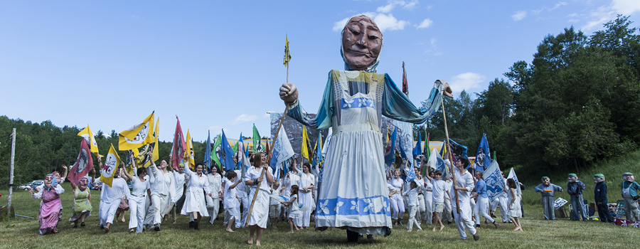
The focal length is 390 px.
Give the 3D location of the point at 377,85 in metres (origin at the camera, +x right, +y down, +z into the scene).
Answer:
(0.95, -0.65, 6.54)

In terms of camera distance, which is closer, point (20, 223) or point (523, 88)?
point (20, 223)

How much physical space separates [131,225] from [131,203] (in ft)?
1.62

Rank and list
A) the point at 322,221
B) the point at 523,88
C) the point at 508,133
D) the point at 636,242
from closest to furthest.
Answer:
the point at 322,221
the point at 636,242
the point at 508,133
the point at 523,88

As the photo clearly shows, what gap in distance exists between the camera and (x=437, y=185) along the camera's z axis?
10.6 metres

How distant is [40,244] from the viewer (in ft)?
24.4

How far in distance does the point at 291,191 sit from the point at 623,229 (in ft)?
28.1

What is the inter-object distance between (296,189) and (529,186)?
2723 centimetres

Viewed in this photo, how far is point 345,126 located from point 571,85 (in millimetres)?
31104

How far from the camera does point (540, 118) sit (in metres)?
32.8

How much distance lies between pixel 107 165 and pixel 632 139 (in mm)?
32911

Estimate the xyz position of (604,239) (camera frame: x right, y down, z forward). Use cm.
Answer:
(571, 230, 789)

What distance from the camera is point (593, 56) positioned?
3175 centimetres

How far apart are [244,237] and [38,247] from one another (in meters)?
3.58

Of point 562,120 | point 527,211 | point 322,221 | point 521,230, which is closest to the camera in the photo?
point 322,221

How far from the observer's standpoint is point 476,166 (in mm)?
16562

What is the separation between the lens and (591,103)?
91.2ft

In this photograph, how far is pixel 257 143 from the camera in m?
17.9

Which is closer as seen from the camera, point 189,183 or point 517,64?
point 189,183

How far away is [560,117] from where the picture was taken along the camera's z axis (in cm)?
3067

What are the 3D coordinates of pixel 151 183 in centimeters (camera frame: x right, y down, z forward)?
(-420, 147, 984)

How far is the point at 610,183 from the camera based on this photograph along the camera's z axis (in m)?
21.8
